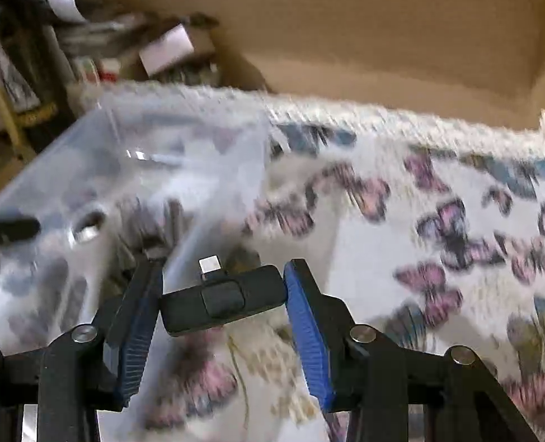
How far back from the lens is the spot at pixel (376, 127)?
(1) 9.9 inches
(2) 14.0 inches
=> (2)
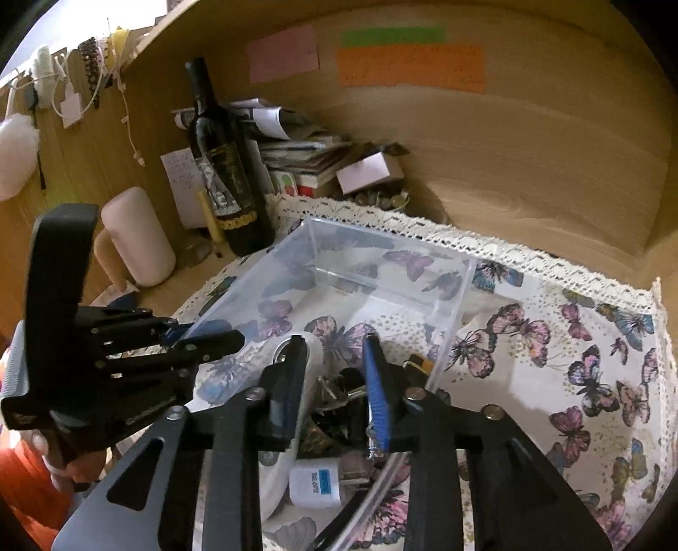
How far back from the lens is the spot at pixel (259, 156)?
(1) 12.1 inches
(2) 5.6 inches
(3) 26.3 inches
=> (1)
